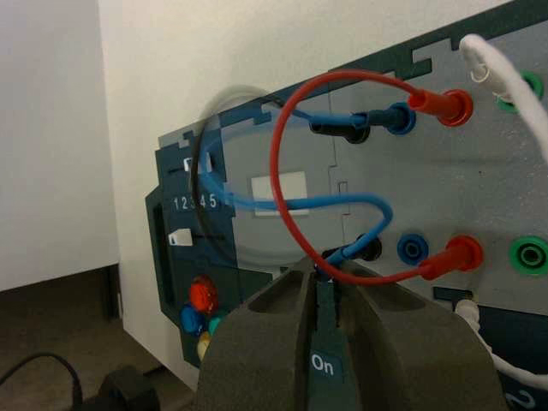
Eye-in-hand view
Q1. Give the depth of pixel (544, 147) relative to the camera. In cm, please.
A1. Pixel (544, 147) sits about 11.4 cm away.

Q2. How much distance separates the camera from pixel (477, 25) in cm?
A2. About 12.6 cm.

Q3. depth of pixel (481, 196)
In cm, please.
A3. Roughly 13.2 cm.

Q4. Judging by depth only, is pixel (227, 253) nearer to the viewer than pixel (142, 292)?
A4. yes

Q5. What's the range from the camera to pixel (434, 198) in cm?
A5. 14.6 cm or so.

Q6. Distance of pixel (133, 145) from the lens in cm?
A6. Pixel (133, 145) sits about 60.3 cm away.

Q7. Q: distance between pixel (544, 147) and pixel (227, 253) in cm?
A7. They're about 20.6 cm apart.

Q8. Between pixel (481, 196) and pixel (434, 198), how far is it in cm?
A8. They're about 1.9 cm apart.

